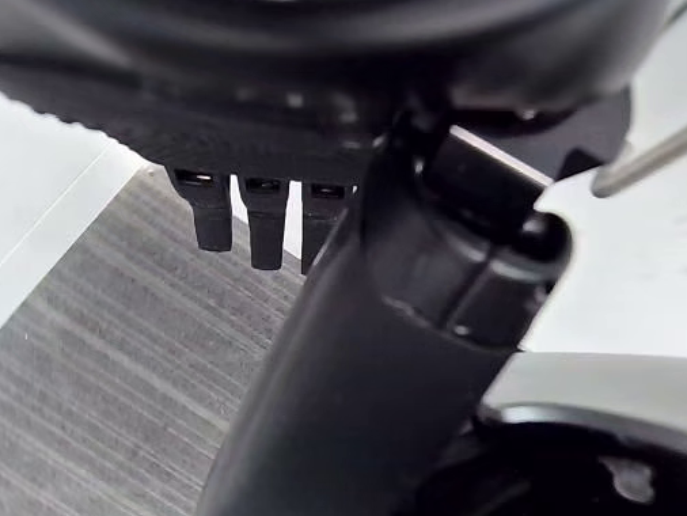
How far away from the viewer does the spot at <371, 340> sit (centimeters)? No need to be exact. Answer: 6 centimeters
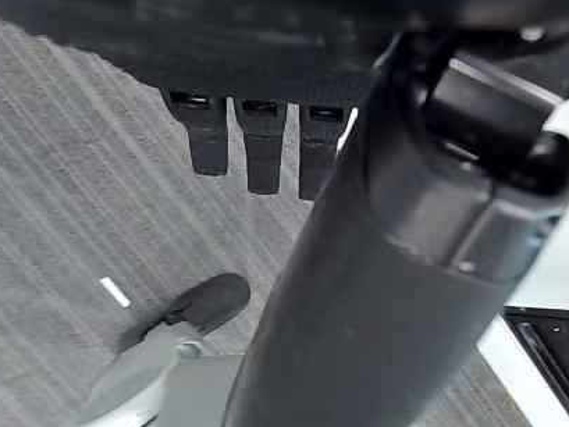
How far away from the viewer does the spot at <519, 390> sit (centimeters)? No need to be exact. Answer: 81 centimeters
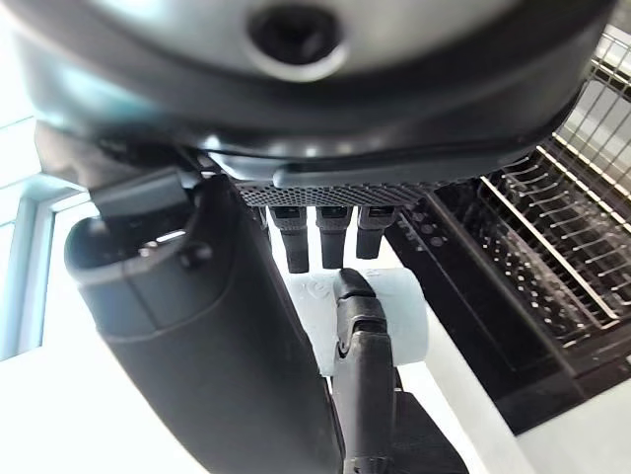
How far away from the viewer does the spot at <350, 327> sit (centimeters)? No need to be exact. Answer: 14 centimeters
